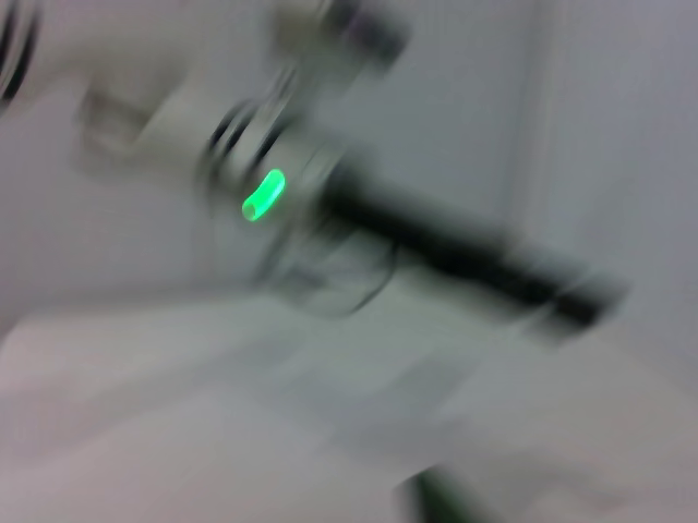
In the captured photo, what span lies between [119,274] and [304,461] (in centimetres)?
34.6

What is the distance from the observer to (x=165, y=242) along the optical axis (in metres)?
0.709

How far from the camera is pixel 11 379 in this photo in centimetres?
59.0

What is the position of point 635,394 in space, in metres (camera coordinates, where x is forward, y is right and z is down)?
(0.543, 0.227, 0.108)

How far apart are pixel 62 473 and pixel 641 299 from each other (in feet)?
1.589

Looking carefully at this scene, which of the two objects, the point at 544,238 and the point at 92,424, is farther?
the point at 544,238

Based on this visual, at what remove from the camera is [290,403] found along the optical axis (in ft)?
1.761

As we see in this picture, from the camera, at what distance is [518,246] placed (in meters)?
0.799

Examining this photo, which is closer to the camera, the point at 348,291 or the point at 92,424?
the point at 92,424

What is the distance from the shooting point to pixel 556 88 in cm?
70.7

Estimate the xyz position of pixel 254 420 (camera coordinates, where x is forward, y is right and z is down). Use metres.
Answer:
(0.517, -0.079, 0.123)

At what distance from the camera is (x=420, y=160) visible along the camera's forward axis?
2.486ft

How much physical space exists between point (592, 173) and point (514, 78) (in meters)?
0.168

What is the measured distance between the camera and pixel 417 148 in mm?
751

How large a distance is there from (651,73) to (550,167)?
0.177m

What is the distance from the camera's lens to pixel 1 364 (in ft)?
2.013

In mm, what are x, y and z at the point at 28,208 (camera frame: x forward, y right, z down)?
(660, -324, -54)

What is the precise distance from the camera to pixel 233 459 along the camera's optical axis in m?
0.474

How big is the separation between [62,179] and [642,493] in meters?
0.576

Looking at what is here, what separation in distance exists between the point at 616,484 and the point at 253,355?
1.062 ft
